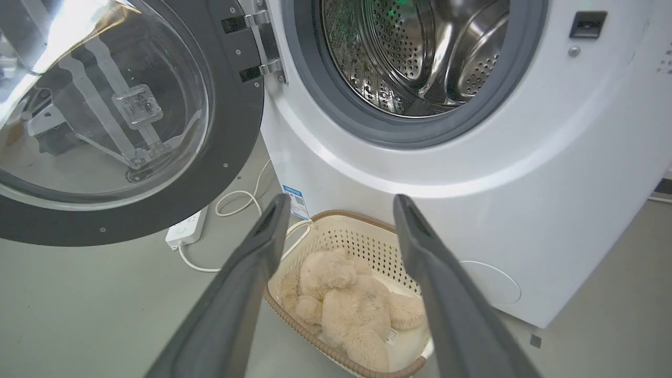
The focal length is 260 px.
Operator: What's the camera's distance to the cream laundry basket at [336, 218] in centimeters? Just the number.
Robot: 55.3
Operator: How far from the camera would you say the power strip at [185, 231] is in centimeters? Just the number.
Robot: 77.9
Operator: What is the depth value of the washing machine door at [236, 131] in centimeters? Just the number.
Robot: 46.3
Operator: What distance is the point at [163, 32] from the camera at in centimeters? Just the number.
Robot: 33.6
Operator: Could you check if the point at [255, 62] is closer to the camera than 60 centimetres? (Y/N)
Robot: Y
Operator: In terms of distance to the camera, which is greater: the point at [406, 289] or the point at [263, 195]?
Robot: point at [263, 195]
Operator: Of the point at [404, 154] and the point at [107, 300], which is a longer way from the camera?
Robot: point at [107, 300]
